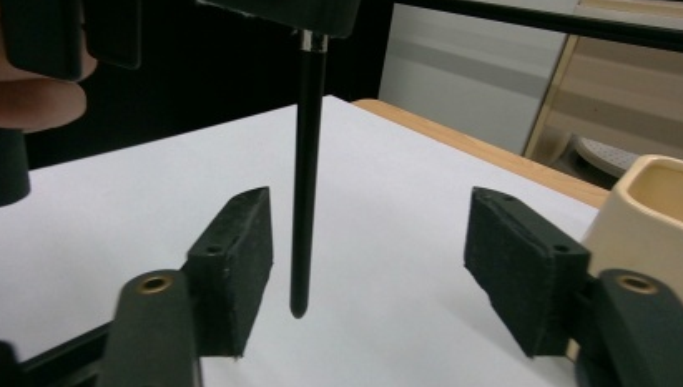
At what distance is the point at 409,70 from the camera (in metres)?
1.653

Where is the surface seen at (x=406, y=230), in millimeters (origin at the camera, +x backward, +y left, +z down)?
(-312, -56, 31)

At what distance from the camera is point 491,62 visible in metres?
1.378

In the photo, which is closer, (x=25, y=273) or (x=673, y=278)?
(x=673, y=278)

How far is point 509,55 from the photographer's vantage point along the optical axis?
132.4 centimetres

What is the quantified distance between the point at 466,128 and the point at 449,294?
1435 millimetres

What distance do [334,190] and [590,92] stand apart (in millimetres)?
1243

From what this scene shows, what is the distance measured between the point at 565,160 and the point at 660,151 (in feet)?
2.308

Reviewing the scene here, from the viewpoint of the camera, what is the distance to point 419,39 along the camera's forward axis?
1.555 m

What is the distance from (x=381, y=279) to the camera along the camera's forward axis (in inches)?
10.35

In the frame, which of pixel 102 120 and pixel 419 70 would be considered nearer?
pixel 102 120

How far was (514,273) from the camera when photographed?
8.2 centimetres

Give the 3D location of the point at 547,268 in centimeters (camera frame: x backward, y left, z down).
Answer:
(-7.1, -4.1, 1.5)

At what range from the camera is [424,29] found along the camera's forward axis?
1.520 metres

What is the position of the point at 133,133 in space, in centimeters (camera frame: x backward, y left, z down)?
(-90.4, 52.4, -15.1)

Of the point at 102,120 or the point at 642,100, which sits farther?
the point at 642,100

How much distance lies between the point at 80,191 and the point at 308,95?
13.22 inches

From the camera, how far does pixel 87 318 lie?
22.1cm

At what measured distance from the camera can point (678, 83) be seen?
1.043 m

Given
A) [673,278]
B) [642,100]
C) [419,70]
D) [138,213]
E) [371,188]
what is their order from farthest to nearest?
[419,70] > [642,100] > [371,188] > [138,213] > [673,278]

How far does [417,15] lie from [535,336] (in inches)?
65.56

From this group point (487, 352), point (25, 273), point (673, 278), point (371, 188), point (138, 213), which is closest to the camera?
point (673, 278)

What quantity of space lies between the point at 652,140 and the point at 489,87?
1.810 ft
